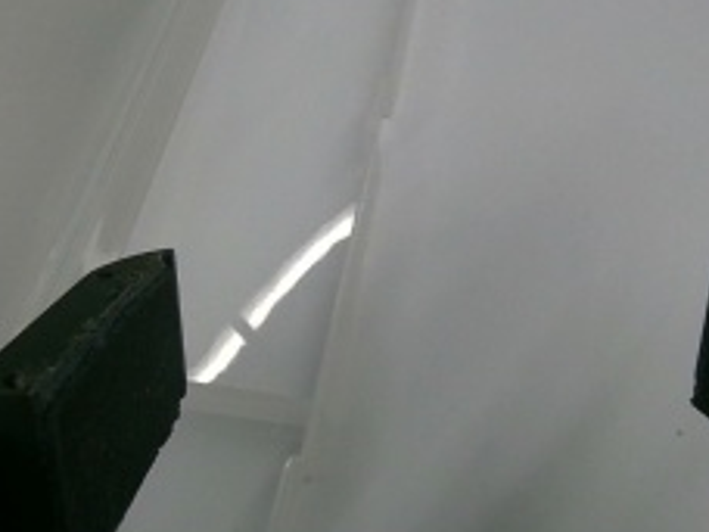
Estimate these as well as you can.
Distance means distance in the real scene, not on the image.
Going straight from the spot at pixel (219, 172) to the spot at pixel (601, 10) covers 13.8 cm.
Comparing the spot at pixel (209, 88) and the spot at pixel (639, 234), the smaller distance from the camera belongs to the spot at pixel (639, 234).
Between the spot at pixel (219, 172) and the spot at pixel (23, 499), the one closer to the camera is the spot at pixel (23, 499).
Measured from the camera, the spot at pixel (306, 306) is 18.4 cm away.
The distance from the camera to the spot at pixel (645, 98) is 20.2 cm.
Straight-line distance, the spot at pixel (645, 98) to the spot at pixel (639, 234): 4.9 cm.
